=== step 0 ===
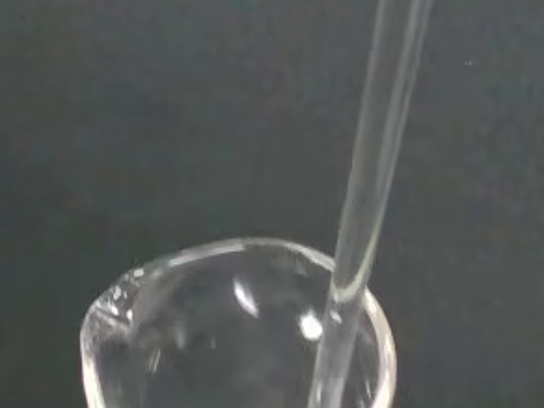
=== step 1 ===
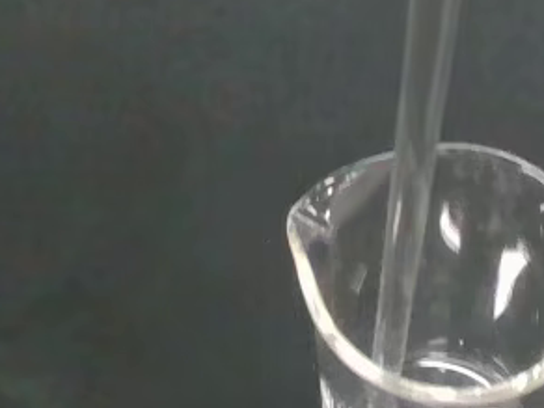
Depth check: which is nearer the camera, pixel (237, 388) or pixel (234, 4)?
pixel (237, 388)
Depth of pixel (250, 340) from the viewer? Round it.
roughly 36 cm
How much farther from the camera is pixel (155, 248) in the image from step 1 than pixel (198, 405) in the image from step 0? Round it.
8 cm
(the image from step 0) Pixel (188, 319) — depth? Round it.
roughly 28 cm
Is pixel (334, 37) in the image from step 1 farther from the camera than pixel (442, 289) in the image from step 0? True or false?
true
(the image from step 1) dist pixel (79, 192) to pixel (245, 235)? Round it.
roughly 6 cm
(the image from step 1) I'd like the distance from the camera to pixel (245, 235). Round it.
roughly 38 cm
